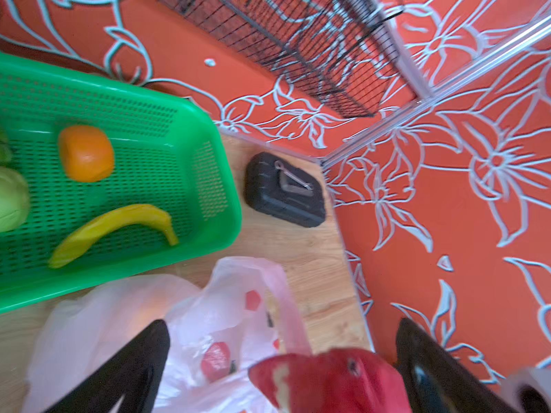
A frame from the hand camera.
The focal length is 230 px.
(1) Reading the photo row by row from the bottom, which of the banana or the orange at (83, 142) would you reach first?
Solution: The banana.
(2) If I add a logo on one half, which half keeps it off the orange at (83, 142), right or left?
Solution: Right.
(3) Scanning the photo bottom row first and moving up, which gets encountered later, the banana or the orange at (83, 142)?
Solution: The orange.
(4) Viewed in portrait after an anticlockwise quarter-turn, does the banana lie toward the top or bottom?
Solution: Bottom.
